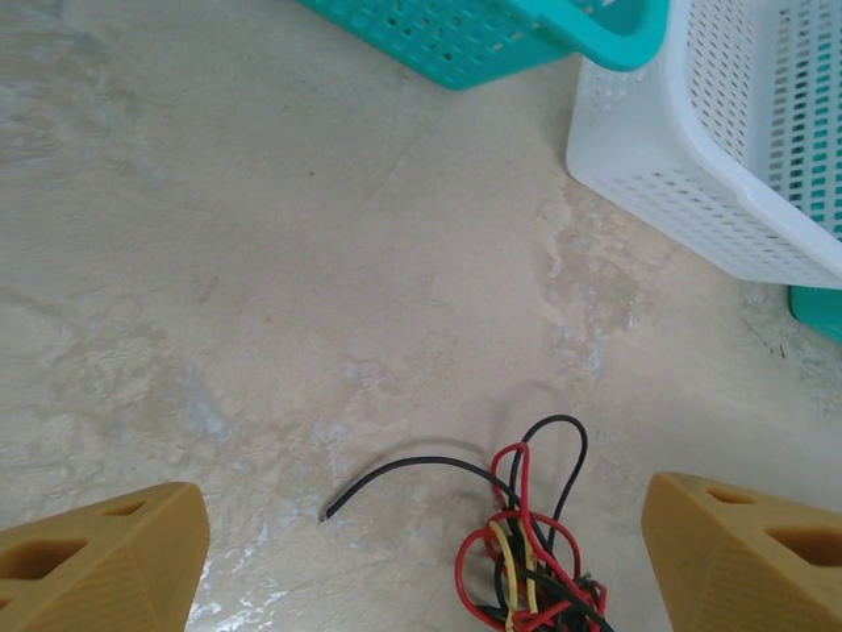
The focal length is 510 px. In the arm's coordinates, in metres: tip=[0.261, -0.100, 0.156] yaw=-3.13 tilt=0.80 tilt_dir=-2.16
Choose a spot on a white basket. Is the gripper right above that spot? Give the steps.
White basket: pixel (708, 141)
Where the gripper would land: (250, 445)
Gap right in the picture ≈ 0.159 m
Gap up in the picture ≈ 0.129 m
Picture right, in the arm's axes = (cos(yaw), sin(yaw)) = (cos(-3.13), sin(-3.13)) = (-1.000, -0.012)
Picture up, in the arm's axes = (-sin(yaw), cos(yaw)) = (0.012, -1.000)
Move = gap right × picture right + gap up × picture up = 0.159 × (-1.000, -0.012) + 0.129 × (0.012, -1.000) = (-0.157, -0.131) m
New position = tip + move = (0.261, -0.100) + (-0.157, -0.131) = (0.104, -0.231) m
Length of the move = √((-0.157)² + (-0.131)²) = 0.204 m
Lined up (within 0.02 m)? 0.204 ≥ 0.02, so no
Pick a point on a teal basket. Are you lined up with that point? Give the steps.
Teal basket: pixel (463, 45)
Where the gripper would land: (250, 445)
Gap right in the picture ≈ 0.071 m
Gap up in the picture ≈ 0.178 m
Picture right, in the arm's axes = (cos(yaw), sin(yaw)) = (cos(-3.13), sin(-3.13)) = (-1.000, -0.012)
Picture up, in the arm's axes = (-sin(yaw), cos(yaw)) = (0.012, -1.000)
Move = gap right × picture right + gap up × picture up = 0.071 × (-1.000, -0.012) + 0.178 × (0.012, -1.000) = (-0.069, -0.179) m
New position = tip + move = (0.261, -0.100) + (-0.069, -0.179) = (0.192, -0.279) m
Length of the move = √((-0.069)² + (-0.179)²) = 0.192 m
Lined up (within 0.02 m)? 0.192 ≥ 0.02, so no
